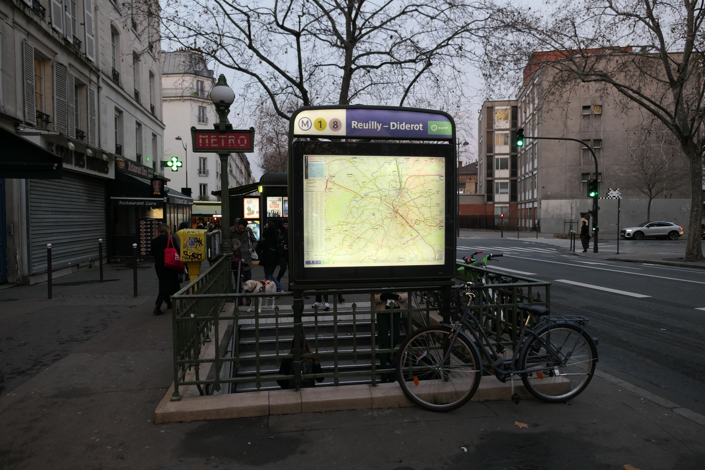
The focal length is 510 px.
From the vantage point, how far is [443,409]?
432 cm

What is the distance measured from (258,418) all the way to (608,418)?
291 centimetres

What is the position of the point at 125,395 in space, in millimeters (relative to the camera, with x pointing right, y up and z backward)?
(-2165, -1529, -4820)

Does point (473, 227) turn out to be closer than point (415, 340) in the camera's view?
No

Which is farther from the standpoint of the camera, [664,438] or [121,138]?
[121,138]

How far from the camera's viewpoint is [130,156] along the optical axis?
23.0m

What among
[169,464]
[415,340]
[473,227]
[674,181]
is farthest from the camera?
[473,227]

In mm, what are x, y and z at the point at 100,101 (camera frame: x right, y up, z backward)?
(-9404, 4996, -18906)

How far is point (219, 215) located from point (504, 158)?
127 feet

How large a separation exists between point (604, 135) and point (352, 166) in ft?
165

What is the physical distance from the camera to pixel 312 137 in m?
4.49

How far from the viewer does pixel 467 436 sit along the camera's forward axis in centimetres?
389

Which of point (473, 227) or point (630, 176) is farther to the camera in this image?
point (473, 227)

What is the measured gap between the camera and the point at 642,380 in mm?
5699

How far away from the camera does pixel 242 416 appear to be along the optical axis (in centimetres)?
423

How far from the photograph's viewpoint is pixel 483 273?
6234 millimetres

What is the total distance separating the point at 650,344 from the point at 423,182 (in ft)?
15.7

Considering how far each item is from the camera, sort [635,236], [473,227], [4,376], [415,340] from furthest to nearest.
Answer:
[473,227]
[635,236]
[4,376]
[415,340]

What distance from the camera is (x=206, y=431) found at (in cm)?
398

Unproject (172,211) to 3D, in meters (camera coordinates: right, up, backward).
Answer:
(-8.75, 1.16, -24.62)

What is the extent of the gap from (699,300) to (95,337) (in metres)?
11.3

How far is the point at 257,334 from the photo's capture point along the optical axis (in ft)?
14.3

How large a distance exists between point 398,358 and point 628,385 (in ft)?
8.00
